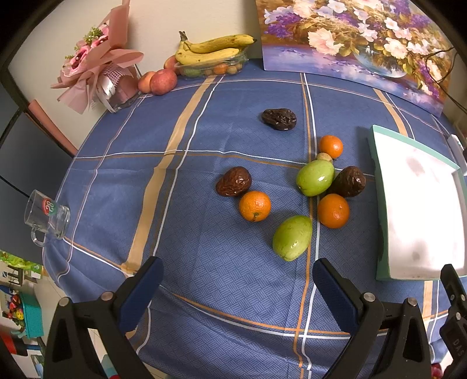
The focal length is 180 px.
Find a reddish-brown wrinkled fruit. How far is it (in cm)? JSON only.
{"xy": [235, 182], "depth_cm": 20.6}
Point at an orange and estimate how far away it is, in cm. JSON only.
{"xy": [333, 207], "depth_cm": 17.0}
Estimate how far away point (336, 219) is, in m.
0.168
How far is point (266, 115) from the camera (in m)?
0.256
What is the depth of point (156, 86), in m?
0.347
